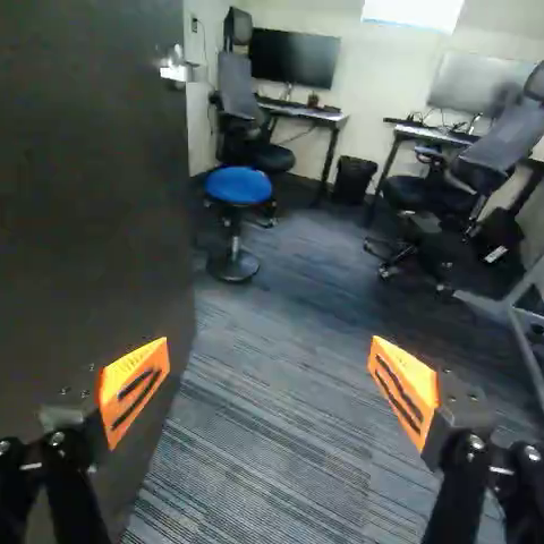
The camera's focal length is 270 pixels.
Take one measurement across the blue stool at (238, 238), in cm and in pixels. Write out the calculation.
True size: about 60.9 cm
Edge pixels: (238, 167), (238, 282)
Apparent size = 282 - 167 = 115 px
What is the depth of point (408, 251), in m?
1.881
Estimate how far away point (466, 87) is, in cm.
201.0
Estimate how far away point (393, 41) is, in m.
2.127
